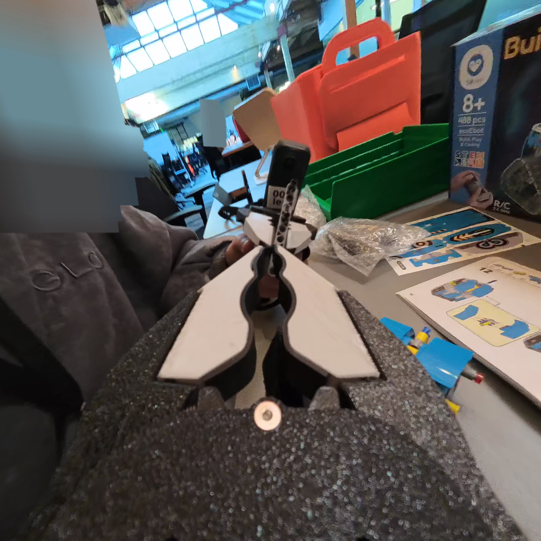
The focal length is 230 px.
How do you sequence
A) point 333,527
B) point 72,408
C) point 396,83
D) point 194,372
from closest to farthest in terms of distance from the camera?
point 333,527 < point 194,372 < point 72,408 < point 396,83

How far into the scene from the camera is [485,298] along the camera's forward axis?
23.5 centimetres

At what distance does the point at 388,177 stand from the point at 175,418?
0.470m

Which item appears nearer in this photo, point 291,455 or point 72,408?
point 291,455

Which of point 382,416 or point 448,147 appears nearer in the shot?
point 382,416

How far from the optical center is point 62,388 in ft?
0.622

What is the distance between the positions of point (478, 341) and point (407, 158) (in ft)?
1.065

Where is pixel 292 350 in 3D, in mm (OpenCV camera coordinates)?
(7, 25, 71)

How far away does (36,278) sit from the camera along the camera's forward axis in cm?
20.8

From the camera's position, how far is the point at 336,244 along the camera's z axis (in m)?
0.363

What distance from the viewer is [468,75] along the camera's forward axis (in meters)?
0.300

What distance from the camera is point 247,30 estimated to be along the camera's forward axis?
4.968m

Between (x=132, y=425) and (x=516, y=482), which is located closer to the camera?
(x=132, y=425)

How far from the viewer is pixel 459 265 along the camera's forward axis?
0.290 m

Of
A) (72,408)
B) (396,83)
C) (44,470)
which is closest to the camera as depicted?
(44,470)

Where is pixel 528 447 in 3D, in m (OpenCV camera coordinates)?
(0.170, 0.117, 0.150)

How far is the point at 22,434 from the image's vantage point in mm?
162

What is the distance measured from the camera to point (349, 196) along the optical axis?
1.356 ft

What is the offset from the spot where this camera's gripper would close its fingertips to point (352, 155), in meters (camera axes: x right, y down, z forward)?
(0.207, -0.274, 0.419)

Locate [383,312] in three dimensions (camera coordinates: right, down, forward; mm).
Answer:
(135, 50, 271)

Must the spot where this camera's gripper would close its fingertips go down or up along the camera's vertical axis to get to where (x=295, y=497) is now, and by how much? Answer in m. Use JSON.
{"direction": "down", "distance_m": 0.055}

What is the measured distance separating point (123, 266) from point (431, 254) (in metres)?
0.445

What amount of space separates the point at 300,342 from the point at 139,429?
47 mm

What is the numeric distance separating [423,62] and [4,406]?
1.569m

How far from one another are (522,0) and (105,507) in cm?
228.1

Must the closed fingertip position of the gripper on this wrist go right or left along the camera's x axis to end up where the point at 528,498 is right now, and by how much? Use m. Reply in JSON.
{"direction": "right", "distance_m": 0.153}

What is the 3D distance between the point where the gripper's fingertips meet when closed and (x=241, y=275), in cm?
5.3
